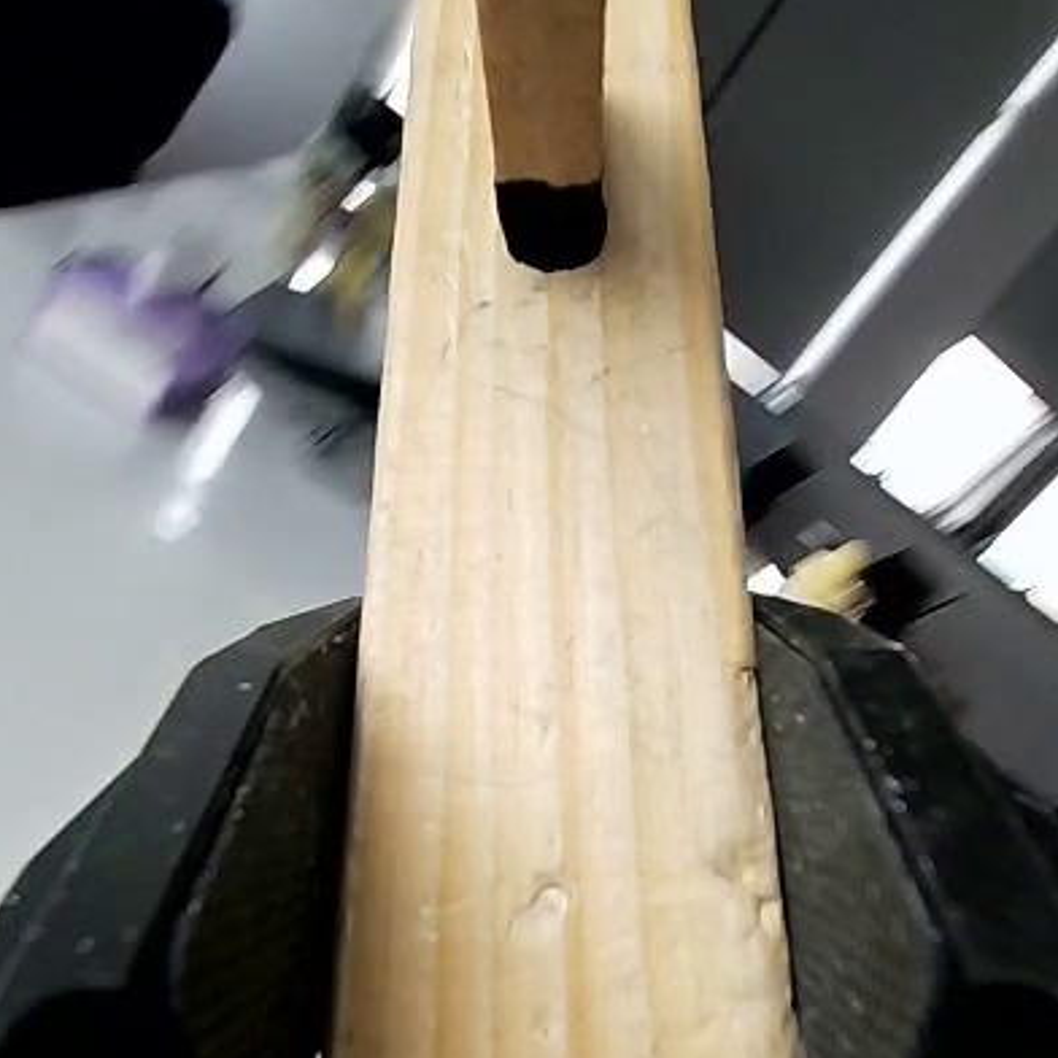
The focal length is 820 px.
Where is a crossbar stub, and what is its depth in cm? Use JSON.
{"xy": [538, 22], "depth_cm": 7.5}
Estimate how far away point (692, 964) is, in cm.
7.3
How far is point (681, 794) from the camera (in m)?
0.078
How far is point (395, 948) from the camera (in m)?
0.074
